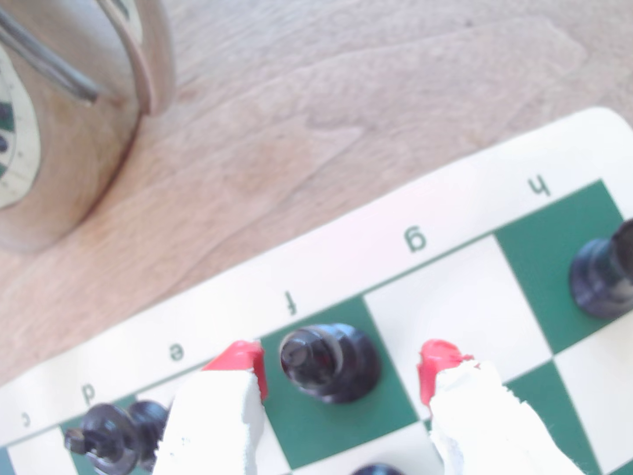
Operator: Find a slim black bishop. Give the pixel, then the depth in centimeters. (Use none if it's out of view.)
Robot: <329, 361>, 10.7 cm
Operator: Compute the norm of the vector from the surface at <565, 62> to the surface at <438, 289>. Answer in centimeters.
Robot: I get 8.5 cm.
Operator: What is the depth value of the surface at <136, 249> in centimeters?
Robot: Its depth is about 16.4 cm.
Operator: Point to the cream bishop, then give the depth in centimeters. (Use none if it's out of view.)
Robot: none
